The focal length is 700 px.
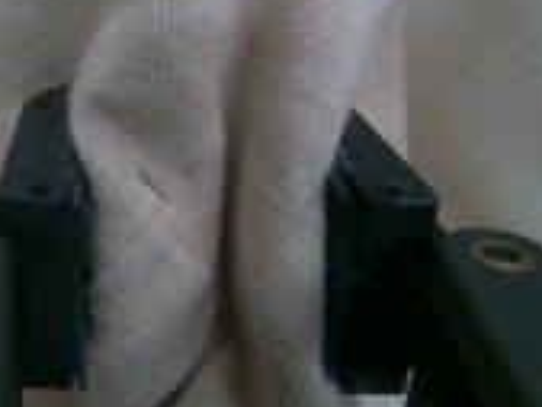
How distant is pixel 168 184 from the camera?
3.28 inches

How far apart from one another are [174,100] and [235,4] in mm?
13

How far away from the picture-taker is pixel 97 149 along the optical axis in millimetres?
81

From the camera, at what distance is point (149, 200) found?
0.271 feet

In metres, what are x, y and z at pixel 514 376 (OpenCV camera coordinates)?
(0.018, 0.013, 0.062)

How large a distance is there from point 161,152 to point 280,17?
0.81 inches

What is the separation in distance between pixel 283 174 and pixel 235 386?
3.0cm

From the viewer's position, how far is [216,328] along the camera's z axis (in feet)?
0.301

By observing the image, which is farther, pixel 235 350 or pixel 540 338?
pixel 235 350

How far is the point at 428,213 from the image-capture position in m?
0.079

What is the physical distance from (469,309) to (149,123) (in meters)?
0.038

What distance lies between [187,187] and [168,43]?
1.7 cm

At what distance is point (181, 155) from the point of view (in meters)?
0.083

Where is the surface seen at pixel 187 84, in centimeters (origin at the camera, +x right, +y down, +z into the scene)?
(-1.0, -1.4, 8.0)

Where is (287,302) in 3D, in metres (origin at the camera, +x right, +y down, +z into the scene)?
(0.001, 0.011, 0.083)

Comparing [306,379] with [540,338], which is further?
[306,379]

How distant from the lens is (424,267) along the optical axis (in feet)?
0.263

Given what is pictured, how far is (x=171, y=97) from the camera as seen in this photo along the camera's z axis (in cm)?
8.0

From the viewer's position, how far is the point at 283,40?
0.258 feet

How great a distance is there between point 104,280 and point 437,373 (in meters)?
0.037
